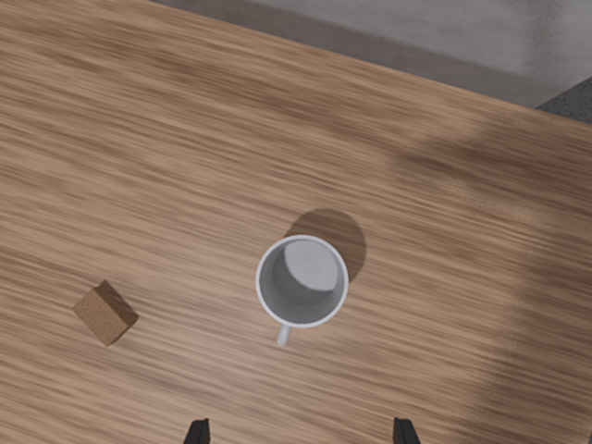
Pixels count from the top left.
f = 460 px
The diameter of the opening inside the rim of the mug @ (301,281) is 8 cm.
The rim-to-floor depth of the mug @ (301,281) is 7 cm.
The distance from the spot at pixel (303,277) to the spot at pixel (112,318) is 20 cm.
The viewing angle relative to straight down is 3 deg.
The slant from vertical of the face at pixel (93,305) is 90 deg.
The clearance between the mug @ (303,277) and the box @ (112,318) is 15 cm.
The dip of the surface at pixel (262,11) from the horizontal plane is 90 deg.
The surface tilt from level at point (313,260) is 0 deg.
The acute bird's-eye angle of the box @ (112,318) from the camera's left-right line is 46 deg.
